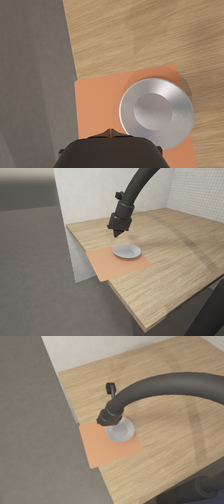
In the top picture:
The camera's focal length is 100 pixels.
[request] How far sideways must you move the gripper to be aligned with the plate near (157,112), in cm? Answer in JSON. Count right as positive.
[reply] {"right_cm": 10.9}
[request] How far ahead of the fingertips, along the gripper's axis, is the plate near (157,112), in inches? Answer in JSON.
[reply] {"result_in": 3.6}
